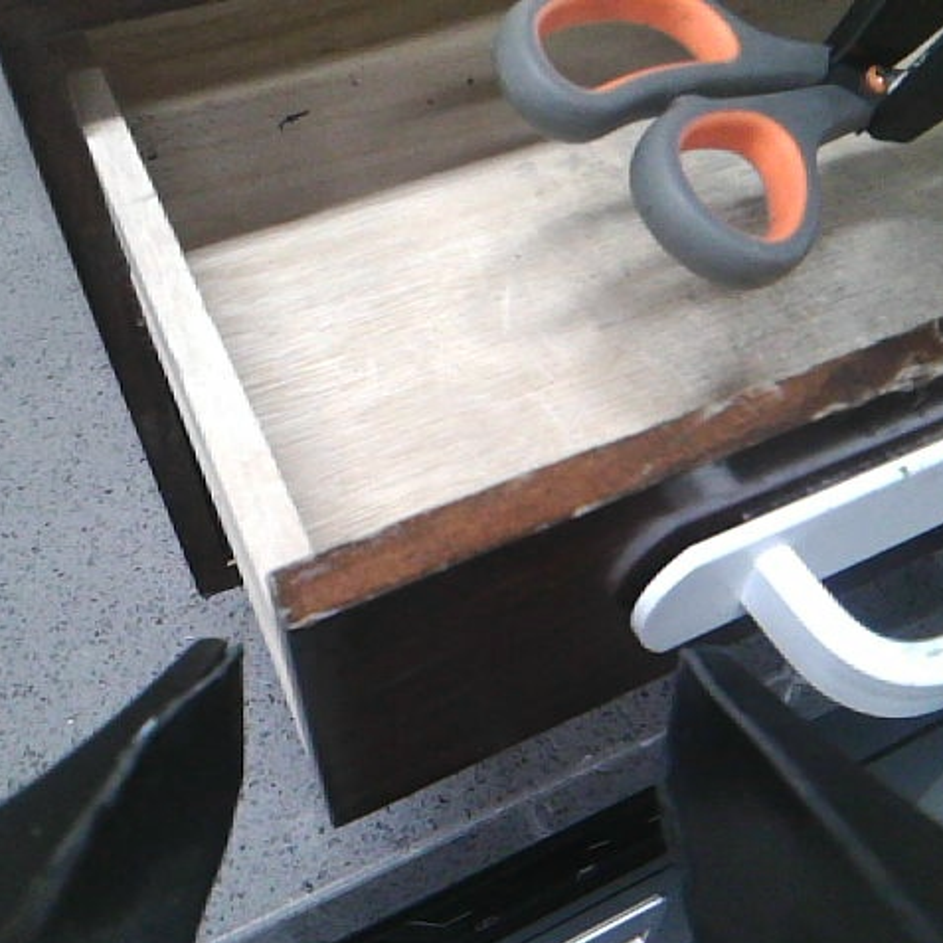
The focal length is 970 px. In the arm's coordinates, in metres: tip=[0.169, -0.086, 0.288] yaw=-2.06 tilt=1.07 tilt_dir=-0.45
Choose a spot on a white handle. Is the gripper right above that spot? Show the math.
White handle: pixel (874, 673)
Going straight down, the gripper lands at: (467, 909)
Error right in the image ≈ 0.062 m
Error up in the image ≈ 0.018 m
Image right, in the arm's axes = (cos(yaw), sin(yaw)) = (cos(-2.06), sin(-2.06)) = (-0.470, -0.883)
Image up, in the arm's axes = (-sin(yaw), cos(yaw)) = (0.883, -0.470)
Move = error right × image right + error up × image up = 0.062 × (-0.470, -0.883) + 0.018 × (0.883, -0.470) = (-0.013, -0.063) m
Goal = tip + move = (0.169, -0.086) + (-0.013, -0.063) = (0.156, -0.149) m
Length of the move = √((-0.013)² + (-0.063)²) = 0.064 m
Lined up (within 0.02 m)? 0.064 ≥ 0.02, so no
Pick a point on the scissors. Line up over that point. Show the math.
Scissors: pixel (760, 97)
Going straight down, the gripper lands at: (467, 909)
Error right in the image ≈ 0.068 m
Error up in the image ≈ 0.157 m
Image right, in the arm's axes = (cos(yaw), sin(yaw)) = (cos(-2.06), sin(-2.06)) = (-0.470, -0.883)
Image up, in the arm's axes = (-sin(yaw), cos(yaw)) = (0.883, -0.470)
Move = error right × image right + error up × image up = 0.068 × (-0.470, -0.883) + 0.157 × (0.883, -0.470) = (0.107, -0.134) m
Goal = tip + move = (0.169, -0.086) + (0.107, -0.134) = (0.276, -0.220) m
Length of the move = √(0.107² + (-0.134)²) = 0.171 m
Lined up already (within 0.02 m)? 0.171 ≥ 0.02, so no
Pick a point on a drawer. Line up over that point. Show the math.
Drawer: pixel (447, 376)
Going straight down, the gripper lands at: (467, 909)
Error right in the image ≈ -0.006 m
Error up in the image ≈ 0.127 m
Image right, in the arm's axes = (cos(yaw), sin(yaw)) = (cos(-2.06), sin(-2.06)) = (-0.470, -0.883)
Image up, in the arm's axes = (-sin(yaw), cos(yaw)) = (0.883, -0.470)
Move = error right × image right + error up × image up = -0.006 × (-0.470, -0.883) + 0.127 × (0.883, -0.470) = (0.115, -0.054) m
Goal = tip + move = (0.169, -0.086) + (0.115, -0.054) = (0.284, -0.140) m
Length of the move = √(0.115² + (-0.054)²) = 0.127 m
Lined up already (within 0.02 m)? 0.127 ≥ 0.02, so no
